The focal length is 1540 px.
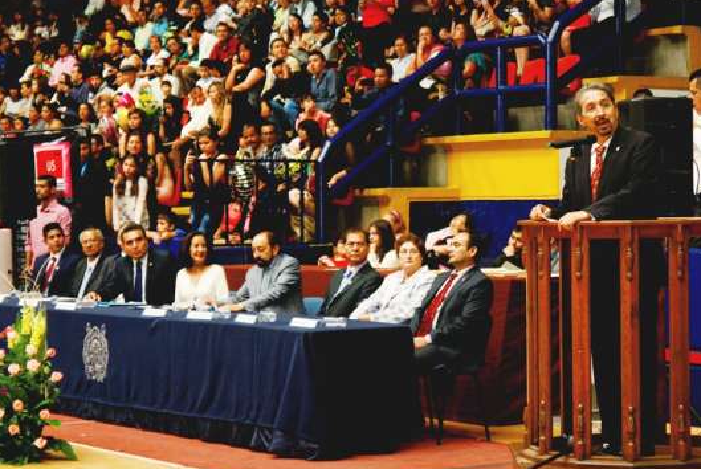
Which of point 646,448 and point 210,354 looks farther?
point 210,354

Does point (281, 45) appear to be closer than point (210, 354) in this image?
No

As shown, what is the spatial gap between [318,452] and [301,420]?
8.2 inches

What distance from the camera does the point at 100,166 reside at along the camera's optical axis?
51.8 ft

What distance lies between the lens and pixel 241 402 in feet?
29.5

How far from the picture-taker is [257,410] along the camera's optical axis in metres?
8.85

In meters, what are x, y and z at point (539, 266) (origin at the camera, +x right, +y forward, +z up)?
(0.75, 6.10, -0.13)

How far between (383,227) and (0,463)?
147 inches

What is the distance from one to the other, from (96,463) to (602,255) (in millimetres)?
3645

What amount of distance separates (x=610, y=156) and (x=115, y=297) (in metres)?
6.28

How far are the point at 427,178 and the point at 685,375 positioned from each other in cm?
824

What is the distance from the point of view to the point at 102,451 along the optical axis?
896 cm

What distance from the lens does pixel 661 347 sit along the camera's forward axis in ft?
19.8

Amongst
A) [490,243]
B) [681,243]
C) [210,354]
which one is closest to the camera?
[681,243]

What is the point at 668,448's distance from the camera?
608cm

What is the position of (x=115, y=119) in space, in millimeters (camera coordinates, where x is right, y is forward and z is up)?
(-2615, 17185, 1278)

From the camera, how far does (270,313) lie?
30.4 ft

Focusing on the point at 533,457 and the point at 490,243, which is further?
the point at 490,243

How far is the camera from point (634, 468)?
587cm

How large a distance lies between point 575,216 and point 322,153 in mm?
8011

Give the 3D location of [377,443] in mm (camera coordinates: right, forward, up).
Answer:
(150, 8707, -1184)

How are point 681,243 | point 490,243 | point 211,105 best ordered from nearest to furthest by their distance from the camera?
point 681,243 → point 490,243 → point 211,105

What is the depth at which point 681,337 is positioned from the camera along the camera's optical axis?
19.4ft
